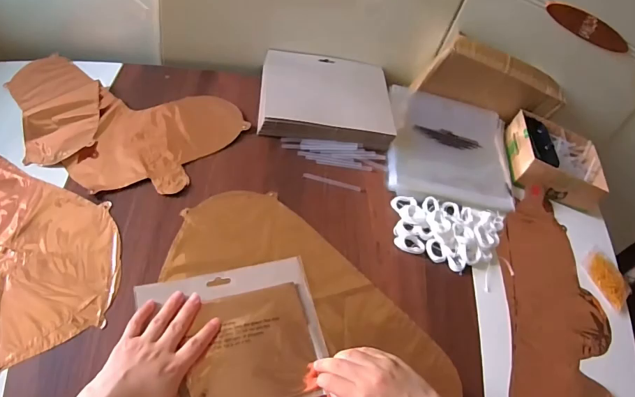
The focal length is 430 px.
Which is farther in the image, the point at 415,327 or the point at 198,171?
the point at 198,171

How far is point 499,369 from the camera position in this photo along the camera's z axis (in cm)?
48.4

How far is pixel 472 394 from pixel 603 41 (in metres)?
0.619

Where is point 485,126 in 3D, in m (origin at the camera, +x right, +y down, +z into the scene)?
(0.295, -0.132, 0.710)

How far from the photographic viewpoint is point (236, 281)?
475 mm

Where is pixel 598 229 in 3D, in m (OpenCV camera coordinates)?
(0.531, 0.044, 0.684)

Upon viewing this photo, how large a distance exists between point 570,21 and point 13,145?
0.899 metres

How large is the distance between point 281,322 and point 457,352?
8.73 inches

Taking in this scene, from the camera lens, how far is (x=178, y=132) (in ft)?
1.903

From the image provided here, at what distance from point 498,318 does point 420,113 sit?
369 mm

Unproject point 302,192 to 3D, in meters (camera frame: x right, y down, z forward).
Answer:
(-0.020, -0.007, 0.568)

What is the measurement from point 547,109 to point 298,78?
433 millimetres

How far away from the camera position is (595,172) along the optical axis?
0.670 meters

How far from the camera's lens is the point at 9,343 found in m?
0.365

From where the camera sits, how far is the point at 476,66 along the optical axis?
2.063 ft

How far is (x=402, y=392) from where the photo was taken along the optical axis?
37.8cm

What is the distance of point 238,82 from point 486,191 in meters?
0.427

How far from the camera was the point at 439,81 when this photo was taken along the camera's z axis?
2.282 ft

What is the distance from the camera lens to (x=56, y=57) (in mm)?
642
